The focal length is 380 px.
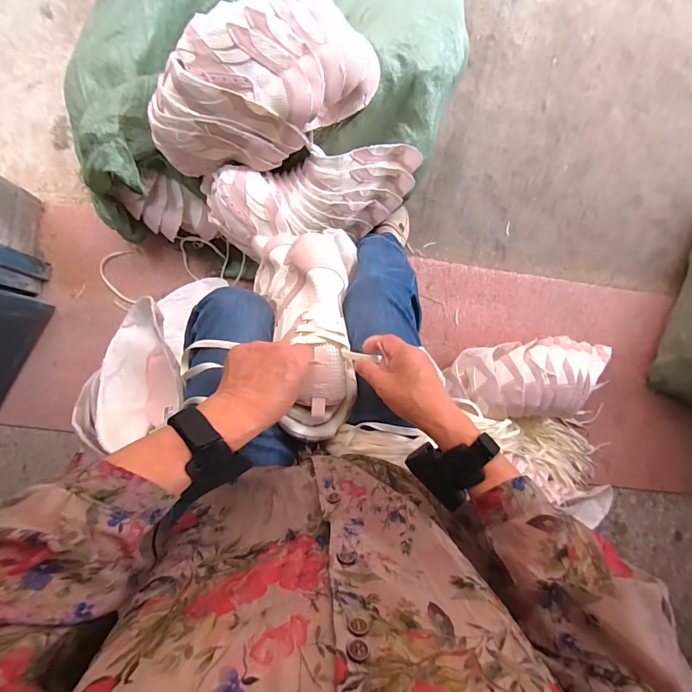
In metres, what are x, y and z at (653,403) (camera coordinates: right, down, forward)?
(0.809, 0.154, 0.971)

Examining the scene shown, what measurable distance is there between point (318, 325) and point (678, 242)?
115.3cm

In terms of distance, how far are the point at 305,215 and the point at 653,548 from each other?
1.19 m

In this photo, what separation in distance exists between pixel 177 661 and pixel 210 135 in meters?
0.69

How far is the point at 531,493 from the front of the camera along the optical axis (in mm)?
315

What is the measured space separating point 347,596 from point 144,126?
2.631 feet

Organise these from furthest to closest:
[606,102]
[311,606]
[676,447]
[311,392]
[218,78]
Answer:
[606,102], [676,447], [218,78], [311,392], [311,606]

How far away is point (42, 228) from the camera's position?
886 millimetres

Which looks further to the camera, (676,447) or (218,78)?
(676,447)

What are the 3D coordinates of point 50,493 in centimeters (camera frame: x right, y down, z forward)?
(-19.5, 9.8, 25.6)

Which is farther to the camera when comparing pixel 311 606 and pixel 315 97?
pixel 315 97

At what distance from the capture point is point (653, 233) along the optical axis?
104.4 cm

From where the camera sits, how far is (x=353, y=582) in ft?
0.82

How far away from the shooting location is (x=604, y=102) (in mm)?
1066

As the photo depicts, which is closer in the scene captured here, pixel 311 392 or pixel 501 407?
pixel 311 392

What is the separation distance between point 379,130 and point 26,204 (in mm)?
756

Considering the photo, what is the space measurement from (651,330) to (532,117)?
653 millimetres

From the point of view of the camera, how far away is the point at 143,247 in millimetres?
901

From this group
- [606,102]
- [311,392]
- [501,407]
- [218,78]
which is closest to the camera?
[311,392]

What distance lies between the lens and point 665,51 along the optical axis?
3.651 ft

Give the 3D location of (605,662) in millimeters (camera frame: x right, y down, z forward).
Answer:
(161, 197, 224)

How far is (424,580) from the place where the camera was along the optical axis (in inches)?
10.10

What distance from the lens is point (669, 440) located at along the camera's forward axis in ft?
3.15
